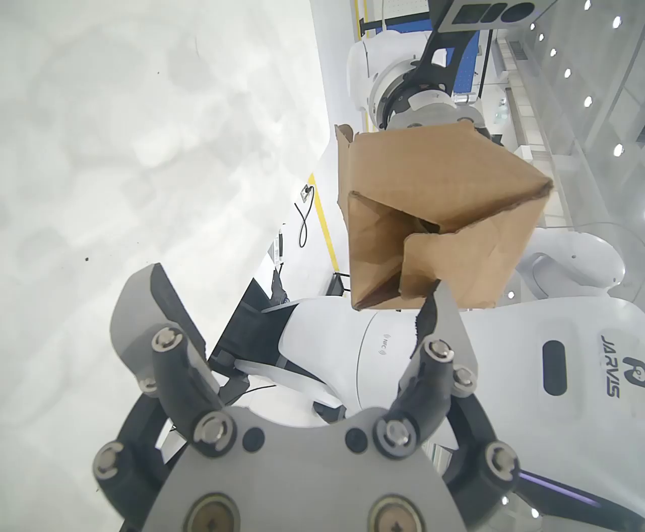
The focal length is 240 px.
Work out how far the carton at (x=443, y=201) is from the camera's viewpoint.
Approx. 10 centimetres
What depth would a depth sensor at the camera report for pixel (x=371, y=87)?
Approx. 24 centimetres
Is pixel (x=131, y=264) farther from the camera than pixel (x=91, y=228), or is it the other way around?
Pixel (x=131, y=264)
Pixel (x=344, y=253) farther than pixel (x=89, y=341) by?
Approx. 261 centimetres
Need the farther of pixel (x=325, y=197) and pixel (x=342, y=247) from the camera.
Pixel (x=342, y=247)
Quick check: how far is pixel (x=89, y=341) from the carton at (x=443, y=201)?
Approx. 30 centimetres
